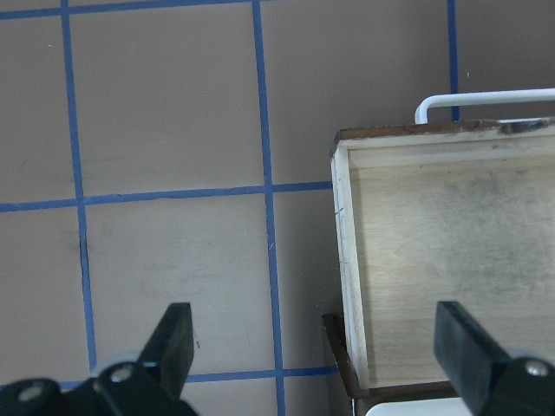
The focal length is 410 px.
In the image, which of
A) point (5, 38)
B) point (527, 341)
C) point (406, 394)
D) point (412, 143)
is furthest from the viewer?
point (5, 38)

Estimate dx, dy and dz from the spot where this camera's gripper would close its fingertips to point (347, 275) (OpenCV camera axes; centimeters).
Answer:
(4.6, 2.4, 21.0)

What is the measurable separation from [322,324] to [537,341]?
235mm

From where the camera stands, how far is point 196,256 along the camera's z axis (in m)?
0.517

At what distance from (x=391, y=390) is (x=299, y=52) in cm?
39.3

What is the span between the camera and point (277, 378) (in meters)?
0.522

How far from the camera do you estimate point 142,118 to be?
1.676 ft

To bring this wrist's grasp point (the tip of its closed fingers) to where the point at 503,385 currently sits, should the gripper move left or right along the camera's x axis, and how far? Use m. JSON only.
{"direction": "right", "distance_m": 0.038}

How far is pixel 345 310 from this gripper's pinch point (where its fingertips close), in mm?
245

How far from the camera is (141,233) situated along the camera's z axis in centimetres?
51.6

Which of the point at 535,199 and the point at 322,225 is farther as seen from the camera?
the point at 322,225

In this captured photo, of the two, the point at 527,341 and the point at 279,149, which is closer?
the point at 527,341

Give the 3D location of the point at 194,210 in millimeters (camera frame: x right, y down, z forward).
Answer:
(-114, 4, 515)

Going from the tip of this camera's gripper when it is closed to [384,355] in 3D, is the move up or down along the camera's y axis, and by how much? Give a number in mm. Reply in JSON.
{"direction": "down", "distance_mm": 104}

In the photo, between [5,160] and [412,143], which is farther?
[5,160]

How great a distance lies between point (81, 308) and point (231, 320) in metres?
0.194

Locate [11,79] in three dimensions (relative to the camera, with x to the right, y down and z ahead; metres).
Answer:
(-0.344, -0.162, 0.510)

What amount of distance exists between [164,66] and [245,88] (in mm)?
106

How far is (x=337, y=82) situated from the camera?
50.9cm

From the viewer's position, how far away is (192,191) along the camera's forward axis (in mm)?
513

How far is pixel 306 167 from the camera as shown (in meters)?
0.513

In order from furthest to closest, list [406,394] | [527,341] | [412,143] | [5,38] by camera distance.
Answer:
[5,38] > [527,341] > [412,143] > [406,394]

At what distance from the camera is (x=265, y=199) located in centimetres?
51.4

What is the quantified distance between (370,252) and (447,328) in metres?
0.272

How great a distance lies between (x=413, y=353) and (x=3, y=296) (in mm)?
503

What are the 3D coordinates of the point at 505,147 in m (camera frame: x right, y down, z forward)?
(0.205, -0.055, 0.376)

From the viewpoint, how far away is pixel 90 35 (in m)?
0.508
